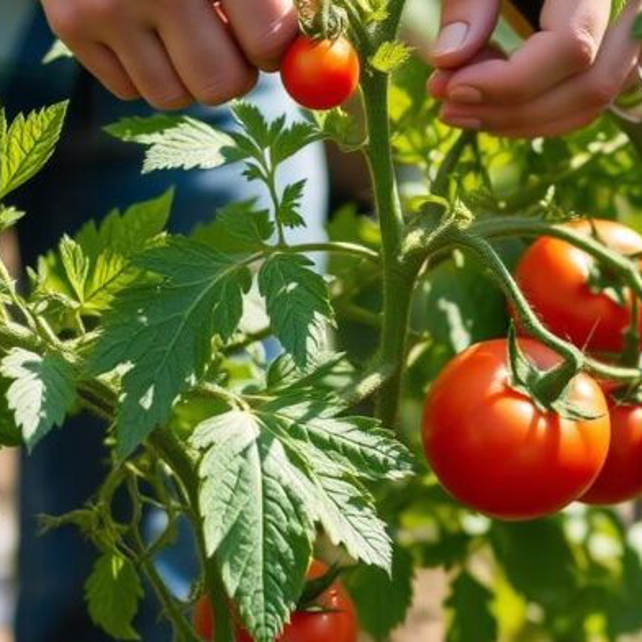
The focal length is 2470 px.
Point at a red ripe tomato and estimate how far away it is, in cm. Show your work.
Pixel: (511, 434)
Opposite edges: (426, 395), (595, 475)
Size in the image = √((595 − 426)² + (475 − 395)²) = 187 px
Real size ≈ 7.0 cm
Depth = focal length × real size ÷ size in the image = 2470 × 7.0 ÷ 187 = 92.5 cm
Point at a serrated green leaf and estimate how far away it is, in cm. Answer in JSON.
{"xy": [253, 518], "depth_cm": 84.6}
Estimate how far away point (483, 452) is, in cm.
92.0
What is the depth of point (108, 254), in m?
0.923
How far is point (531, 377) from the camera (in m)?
0.923
